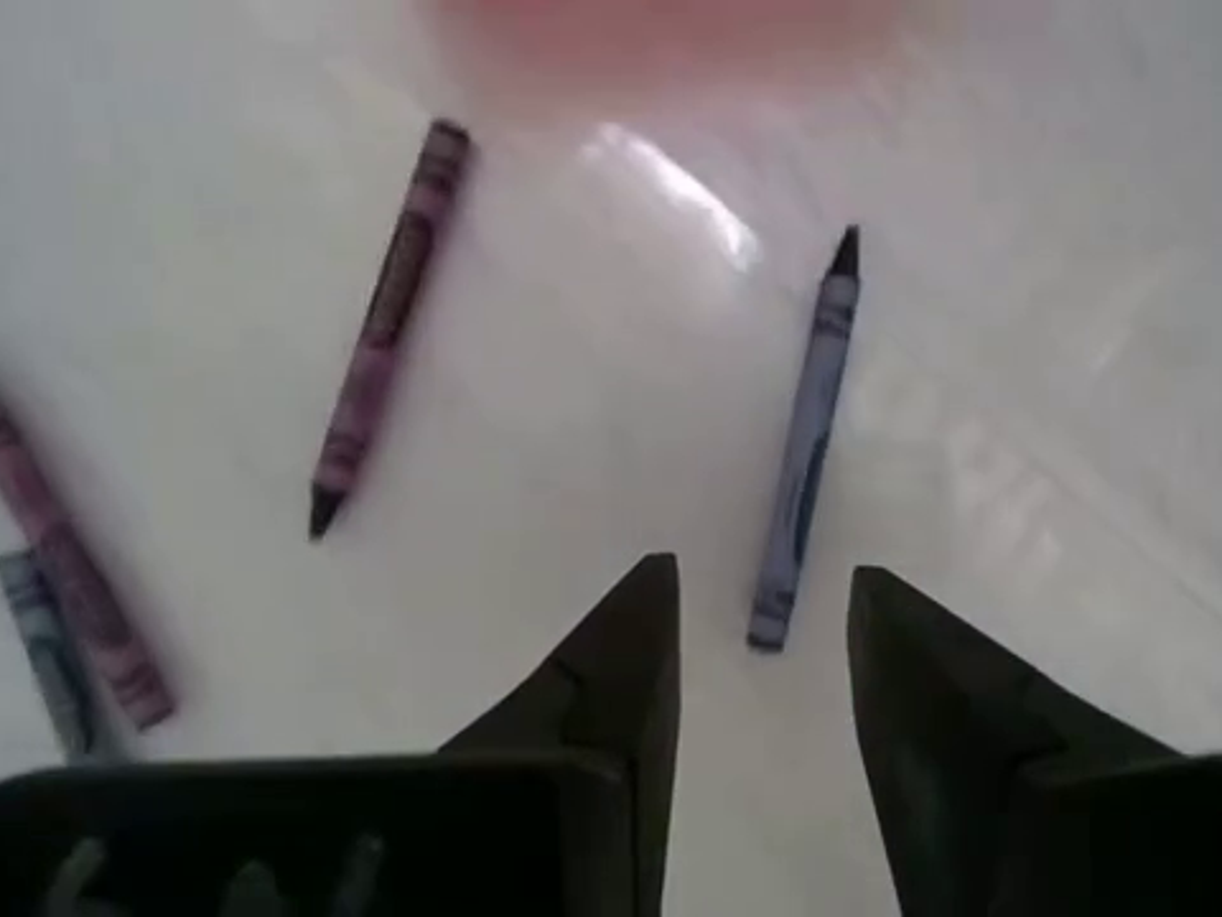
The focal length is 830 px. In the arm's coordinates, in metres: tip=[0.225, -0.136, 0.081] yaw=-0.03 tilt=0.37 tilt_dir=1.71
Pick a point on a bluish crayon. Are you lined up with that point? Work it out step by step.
Bluish crayon: at (803, 436)
Spot straight below the gripper: (758, 552)
Error right in the picture ≈ 0.009 m
Error up in the picture ≈ 0.024 m
Picture right, in the arm's axes = (cos(yaw), sin(yaw)) = (cos(-0.03), sin(-0.03)) = (1.000, -0.030)
Picture up, in the arm's axes = (-sin(yaw), cos(yaw)) = (0.030, 1.000)
Move = error right * picture right + error up * picture up = 0.009 * (1.000, -0.030) + 0.024 * (0.030, 1.000) = (0.010, 0.024) m
Goal = tip + move = (0.225, -0.136) + (0.010, 0.024) = (0.235, -0.112) m
Distance to move = sqrt(0.010^2 + 0.024^2) = 0.026 m
Lined up (within 0.02 m)? 0.026 >= 0.02, so no
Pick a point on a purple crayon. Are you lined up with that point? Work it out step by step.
Purple crayon: at (388, 319)
Spot straight below the gripper: (758, 552)
Error right in the picture ≈ -0.076 m
Error up in the picture ≈ 0.048 m
Picture right, in the arm's axes = (cos(yaw), sin(yaw)) = (cos(-0.03), sin(-0.03)) = (1.000, -0.030)
Picture up, in the arm's axes = (-sin(yaw), cos(yaw)) = (0.030, 1.000)
Move = error right * picture right + error up * picture up = -0.076 * (1.000, -0.030) + 0.048 * (0.030, 1.000) = (-0.075, 0.050) m
Goal = tip + move = (0.225, -0.136) + (-0.075, 0.050) = (0.150, -0.086) m
Distance to move = sqrt((-0.075)^2 + 0.050^2) = 0.090 m
Lined up (within 0.02 m)? 0.090 >= 0.02, so no
